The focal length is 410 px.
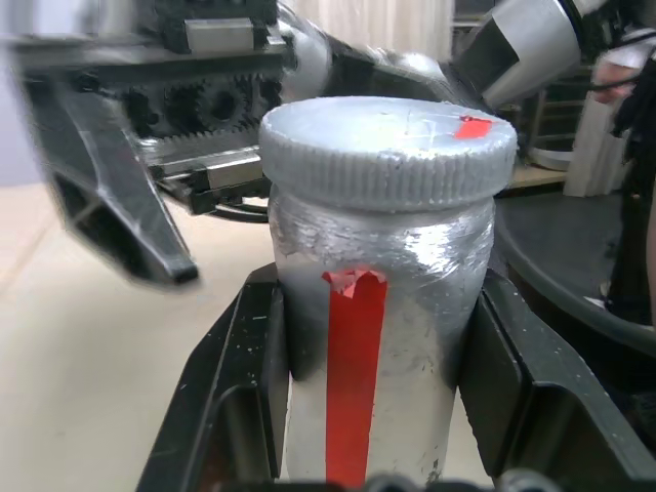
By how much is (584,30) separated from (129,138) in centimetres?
29.0

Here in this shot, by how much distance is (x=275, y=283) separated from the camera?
0.080 metres

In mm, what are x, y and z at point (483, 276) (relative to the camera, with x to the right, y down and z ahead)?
(28, 5, 73)

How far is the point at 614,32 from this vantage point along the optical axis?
252 millimetres

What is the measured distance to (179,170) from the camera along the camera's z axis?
0.353 ft

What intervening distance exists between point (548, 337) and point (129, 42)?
11.4cm

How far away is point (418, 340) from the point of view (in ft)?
0.228

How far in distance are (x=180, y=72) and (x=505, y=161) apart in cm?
8.6

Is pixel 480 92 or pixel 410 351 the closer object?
pixel 410 351

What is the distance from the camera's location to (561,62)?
0.269 m

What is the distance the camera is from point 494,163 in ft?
0.201

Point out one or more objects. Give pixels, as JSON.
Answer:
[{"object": "lid", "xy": [388, 150]}]

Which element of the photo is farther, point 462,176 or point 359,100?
point 359,100

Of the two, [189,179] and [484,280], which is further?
[189,179]

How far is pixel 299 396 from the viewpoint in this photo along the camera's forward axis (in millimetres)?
86

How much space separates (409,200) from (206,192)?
71 mm

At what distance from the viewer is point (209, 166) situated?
0.111 metres

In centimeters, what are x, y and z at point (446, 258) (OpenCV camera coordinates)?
(1.9, 0.2, 6.5)
